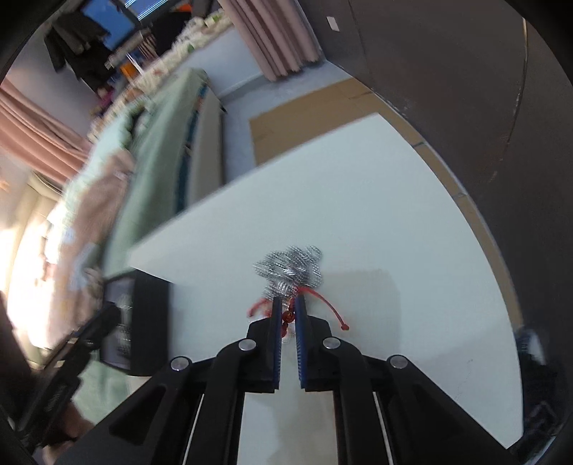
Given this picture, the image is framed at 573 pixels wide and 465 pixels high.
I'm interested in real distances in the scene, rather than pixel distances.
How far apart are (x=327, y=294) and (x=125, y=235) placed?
0.424 m

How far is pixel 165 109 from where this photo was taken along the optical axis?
67.5cm

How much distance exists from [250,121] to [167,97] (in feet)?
1.724

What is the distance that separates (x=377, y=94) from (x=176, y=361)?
1.199 metres

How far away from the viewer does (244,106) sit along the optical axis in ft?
4.227

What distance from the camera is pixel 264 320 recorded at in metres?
0.100

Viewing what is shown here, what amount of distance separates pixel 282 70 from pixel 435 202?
4.965 ft

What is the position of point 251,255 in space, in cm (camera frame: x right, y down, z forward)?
(-3.3, 1.0, 21.0)

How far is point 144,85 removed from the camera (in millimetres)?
1030

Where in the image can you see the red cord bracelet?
(287,317)

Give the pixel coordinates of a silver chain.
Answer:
[290,268]

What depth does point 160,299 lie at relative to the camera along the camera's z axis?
220 mm

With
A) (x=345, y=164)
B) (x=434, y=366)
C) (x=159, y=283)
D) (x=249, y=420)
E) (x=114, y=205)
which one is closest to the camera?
(x=434, y=366)

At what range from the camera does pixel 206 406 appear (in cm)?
4.8

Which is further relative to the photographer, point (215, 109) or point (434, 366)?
point (215, 109)

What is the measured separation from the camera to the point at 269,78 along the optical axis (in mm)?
1188

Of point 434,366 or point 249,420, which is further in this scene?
point 249,420

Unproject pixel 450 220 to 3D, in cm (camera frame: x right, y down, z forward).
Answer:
(13.0, -2.0, 13.8)

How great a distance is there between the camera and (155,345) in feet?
0.627
